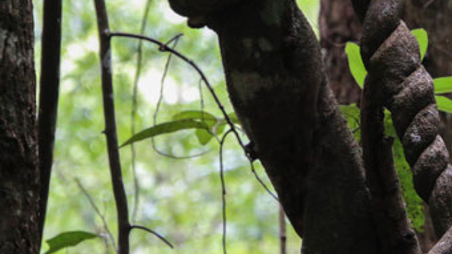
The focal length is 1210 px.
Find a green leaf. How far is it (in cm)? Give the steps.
Pixel: (406, 180)
Opposite edges: (386, 112), (420, 232)
Apparent size = √((420 - 386)² + (232 - 112)²) = 125 px
Real size ≈ 17.2 cm
Depth = focal length · real size / apparent size = 1210 · 17.2 / 125 = 166.5 cm
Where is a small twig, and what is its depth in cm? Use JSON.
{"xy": [141, 32], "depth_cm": 227.3}
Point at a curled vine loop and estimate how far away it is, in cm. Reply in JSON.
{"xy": [402, 53], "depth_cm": 141.1}
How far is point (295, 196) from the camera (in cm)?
151.0
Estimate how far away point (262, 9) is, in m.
1.440
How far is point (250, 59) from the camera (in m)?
1.449
